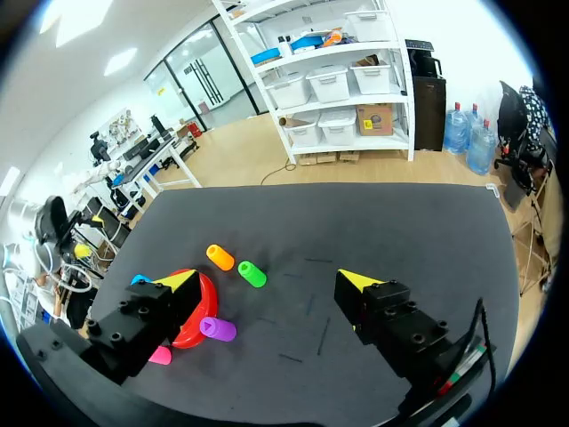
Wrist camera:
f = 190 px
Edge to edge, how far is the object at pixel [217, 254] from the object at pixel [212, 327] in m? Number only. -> 0.106
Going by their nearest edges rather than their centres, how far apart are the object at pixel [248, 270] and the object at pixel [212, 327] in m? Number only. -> 0.073
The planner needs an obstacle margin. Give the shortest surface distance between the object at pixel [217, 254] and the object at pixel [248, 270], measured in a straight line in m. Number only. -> 0.060
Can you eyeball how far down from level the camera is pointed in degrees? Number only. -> 45
